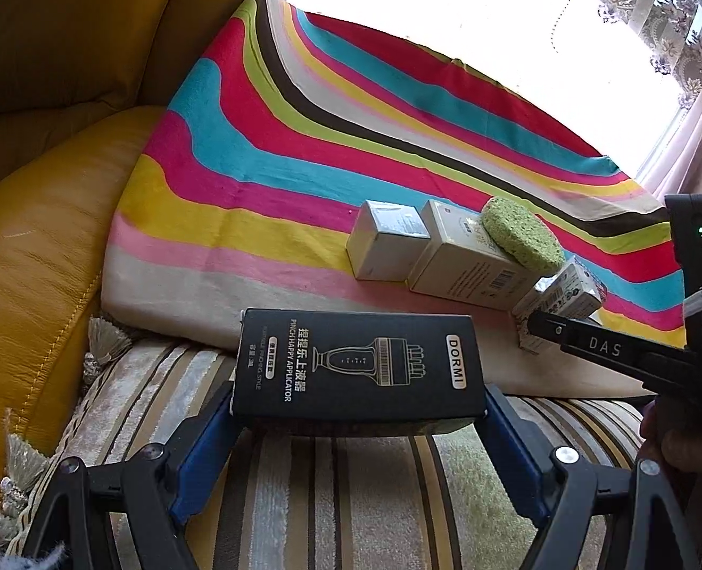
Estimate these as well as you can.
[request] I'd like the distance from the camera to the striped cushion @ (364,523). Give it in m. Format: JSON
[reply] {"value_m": 0.094}
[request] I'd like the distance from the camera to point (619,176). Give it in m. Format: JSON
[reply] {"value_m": 0.564}
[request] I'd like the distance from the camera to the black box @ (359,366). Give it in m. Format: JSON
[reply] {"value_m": 0.101}
